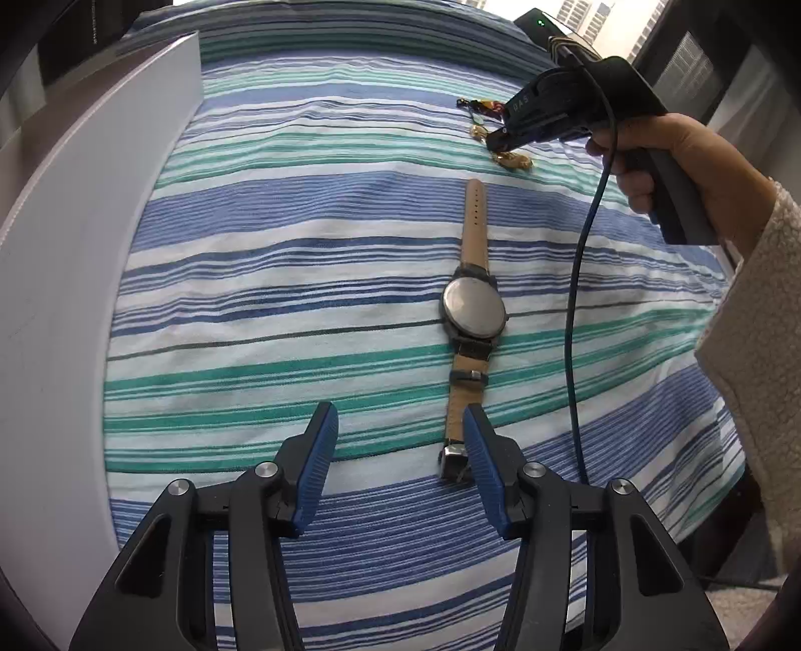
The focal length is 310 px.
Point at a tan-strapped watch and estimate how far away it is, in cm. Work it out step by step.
Pixel: (474, 313)
Edge pixels: (446, 330), (502, 330)
Span in pixels = 502 - 446 = 56 px
Actual span ≈ 3.0 cm
Depth = focal length × actual span / span in pixels = 310 × 3.0 / 56 = 16.6 cm
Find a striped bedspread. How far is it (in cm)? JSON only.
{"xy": [293, 258], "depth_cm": 15.9}
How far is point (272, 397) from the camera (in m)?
0.13
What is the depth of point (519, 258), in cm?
20.0
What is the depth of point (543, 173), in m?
0.27
